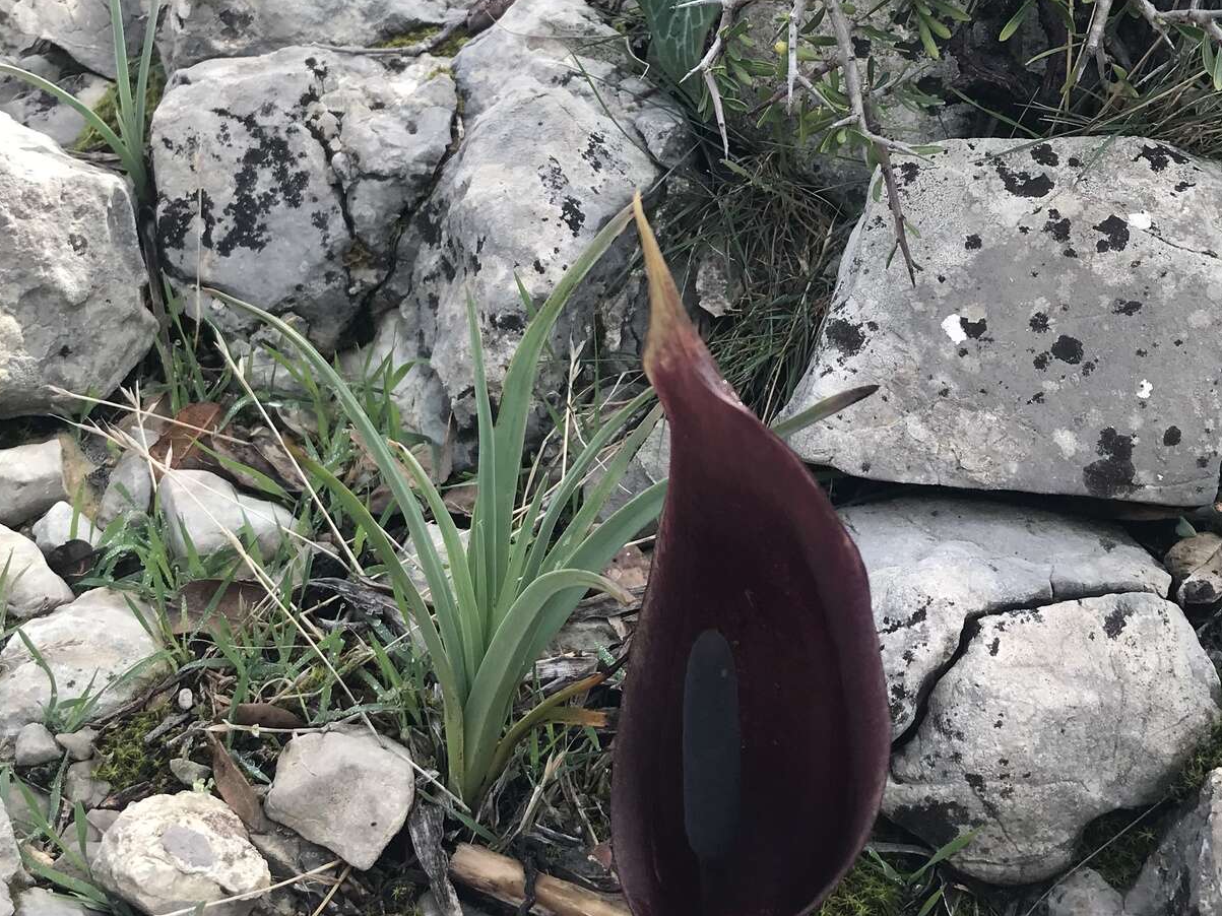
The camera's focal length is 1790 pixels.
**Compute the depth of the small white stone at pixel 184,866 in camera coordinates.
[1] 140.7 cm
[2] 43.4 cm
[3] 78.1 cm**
[2]

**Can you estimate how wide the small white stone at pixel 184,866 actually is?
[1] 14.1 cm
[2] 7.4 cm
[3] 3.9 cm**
[3]

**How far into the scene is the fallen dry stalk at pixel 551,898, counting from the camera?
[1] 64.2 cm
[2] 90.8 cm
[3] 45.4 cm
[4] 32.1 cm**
[3]

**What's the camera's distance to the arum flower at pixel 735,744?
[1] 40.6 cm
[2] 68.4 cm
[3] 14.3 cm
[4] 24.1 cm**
[1]

